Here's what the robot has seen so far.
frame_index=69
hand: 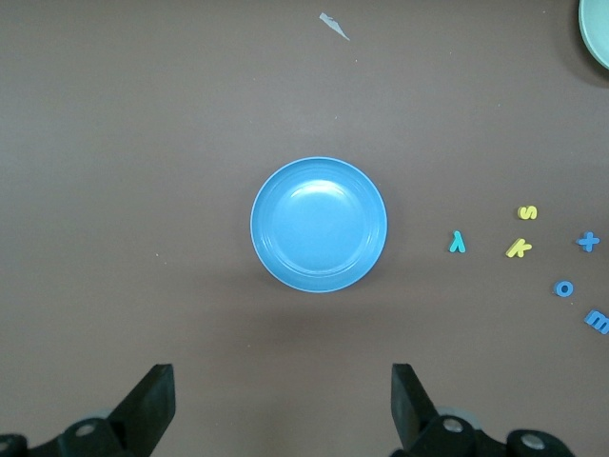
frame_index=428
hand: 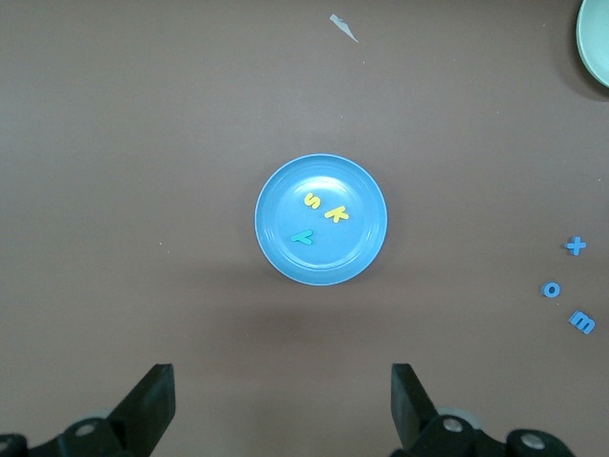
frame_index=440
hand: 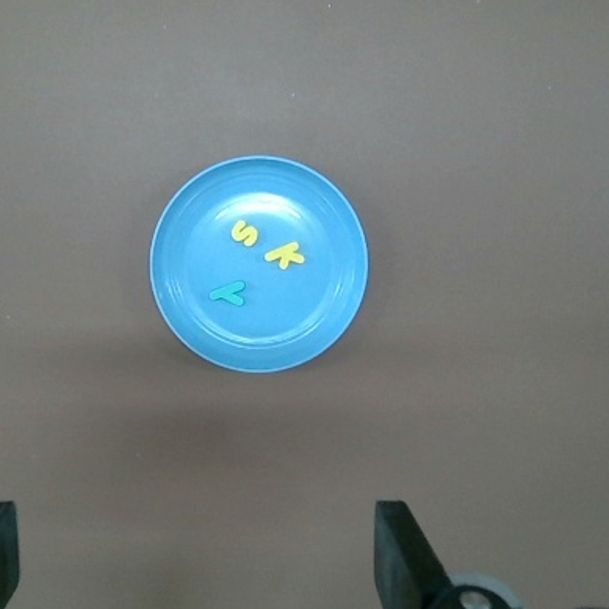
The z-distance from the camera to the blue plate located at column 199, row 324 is 57.1 centimetres.
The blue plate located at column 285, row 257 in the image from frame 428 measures 19.9 centimetres across.
